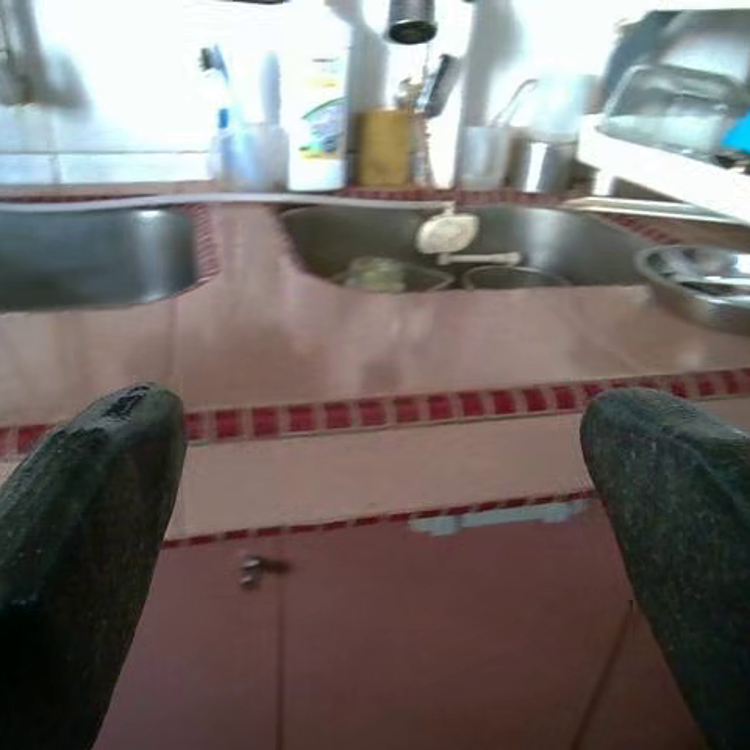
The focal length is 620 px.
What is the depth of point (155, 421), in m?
0.09
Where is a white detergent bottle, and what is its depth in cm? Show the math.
Location: (317, 47)
Opposite edges: (281, 94), (345, 96)
Size in the image = √((345 − 281)² + (96 − 94)²) = 64 px
Physical size ≈ 7.5 cm
Distance = focal length × physical size ÷ size in the image = 620 × 7.5 ÷ 64 = 72.7 cm
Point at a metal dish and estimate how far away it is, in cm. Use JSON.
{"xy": [705, 305], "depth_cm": 45.3}
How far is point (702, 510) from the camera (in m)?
0.07
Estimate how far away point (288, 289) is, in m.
0.49
